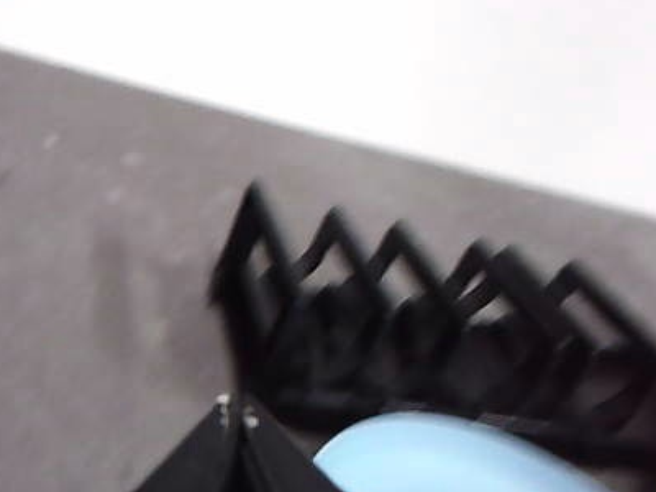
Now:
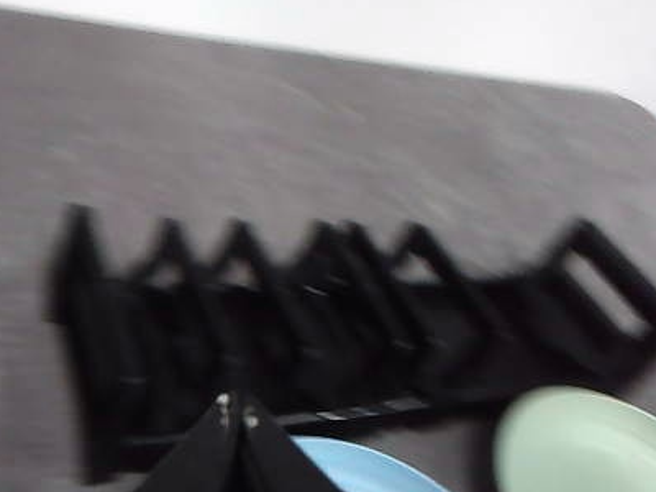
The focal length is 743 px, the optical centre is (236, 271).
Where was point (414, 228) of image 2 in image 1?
[569, 267]
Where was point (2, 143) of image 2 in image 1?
[177, 180]
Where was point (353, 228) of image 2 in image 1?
[509, 252]
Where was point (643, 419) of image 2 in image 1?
out of view
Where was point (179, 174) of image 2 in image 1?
hidden
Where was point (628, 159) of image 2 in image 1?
out of view
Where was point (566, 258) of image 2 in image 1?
out of view
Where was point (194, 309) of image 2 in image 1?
[357, 279]
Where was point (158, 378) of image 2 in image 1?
[312, 356]
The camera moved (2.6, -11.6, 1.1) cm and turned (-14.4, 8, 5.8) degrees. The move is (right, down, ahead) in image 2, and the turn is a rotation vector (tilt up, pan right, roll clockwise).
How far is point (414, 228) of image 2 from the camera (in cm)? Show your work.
In image 1: (569, 267)
Lens distortion: small
Corrected for the turn = (569, 267) rotated by (14.4, -8, -5.8) degrees = (449, 52)
Disparity in y = 52 - 228 = -176 px
Pixels from centre = 52 - 271 = -219 px
Depth = (focal length * move down - pixels from centre * move ahead) / disparity = (743 * (-11.6) - (-219) * 1.1) / (-176) = (-8618.8 - (-240.9)) / (-176) = -8377.9 / (-176) = 47.6 cm
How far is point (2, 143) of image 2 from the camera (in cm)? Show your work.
In image 1: (177, 180)
Lens distortion: small
Corrected for the turn = (177, 180) rotated by (14.4, -8, -5.8) degrees = (43, -12)
Disparity in y = -12 - 143 = -155 px
Pixels from centre = -12 - 271 = -283 px
Depth = (focal length * move down - pixels from centre * move ahead) / disparity = (743 * (-11.6) - (-283) * 1.1) / (-155) = (-8618.8 - (-311.3)) / (-155) = -8307.5 / (-155) = 53.6 cm
